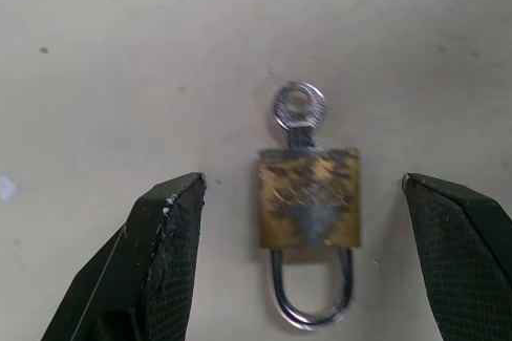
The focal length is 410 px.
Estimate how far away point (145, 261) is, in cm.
6.6
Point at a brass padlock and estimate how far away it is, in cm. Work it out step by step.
Pixel: (307, 198)
Edges: (308, 84), (308, 329)
Span in the image = 329 - 84 = 245 px
Actual span ≈ 6.0 cm
Distance = focal length * actual span / span in the image = 410 * 6.0 / 245 = 10.0 cm
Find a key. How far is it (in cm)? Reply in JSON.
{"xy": [298, 108], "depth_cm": 10.2}
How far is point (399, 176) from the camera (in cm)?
10.1
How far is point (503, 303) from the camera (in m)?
0.063
